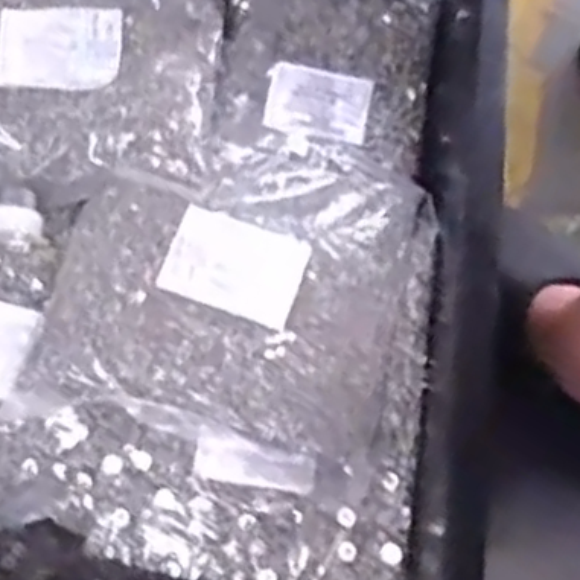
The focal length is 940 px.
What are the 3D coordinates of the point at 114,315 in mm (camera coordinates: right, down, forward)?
(-90, 13, 478)

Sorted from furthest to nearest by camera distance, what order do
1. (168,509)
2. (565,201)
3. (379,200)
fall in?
(565,201), (379,200), (168,509)

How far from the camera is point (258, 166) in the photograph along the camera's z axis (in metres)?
0.533

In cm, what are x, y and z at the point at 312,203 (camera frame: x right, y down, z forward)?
(1.2, -4.9, 52.4)

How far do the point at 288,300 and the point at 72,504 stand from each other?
15.5 cm

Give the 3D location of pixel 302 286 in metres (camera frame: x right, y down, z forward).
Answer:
(0.006, -0.002, 0.492)

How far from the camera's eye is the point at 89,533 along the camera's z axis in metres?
0.480

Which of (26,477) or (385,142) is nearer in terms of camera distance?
(26,477)

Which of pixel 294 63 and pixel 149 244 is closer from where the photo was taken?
pixel 149 244

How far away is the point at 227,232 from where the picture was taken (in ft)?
1.623

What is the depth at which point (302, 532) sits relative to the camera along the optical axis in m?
0.468

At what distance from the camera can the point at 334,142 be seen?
55.2cm

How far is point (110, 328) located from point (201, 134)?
0.126 metres

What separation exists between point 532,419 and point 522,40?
35.9 centimetres

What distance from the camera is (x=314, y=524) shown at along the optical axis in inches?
18.42

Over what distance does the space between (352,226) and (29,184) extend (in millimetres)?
180

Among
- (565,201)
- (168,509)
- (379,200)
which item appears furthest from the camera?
(565,201)

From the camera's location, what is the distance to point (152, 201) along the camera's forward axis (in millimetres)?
501

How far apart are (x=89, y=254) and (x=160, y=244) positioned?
3.9cm

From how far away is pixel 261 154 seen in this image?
53.6 centimetres

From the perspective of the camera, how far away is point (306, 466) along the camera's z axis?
468 millimetres

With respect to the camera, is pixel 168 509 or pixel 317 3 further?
pixel 317 3

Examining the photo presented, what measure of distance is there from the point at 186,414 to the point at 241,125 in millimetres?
175
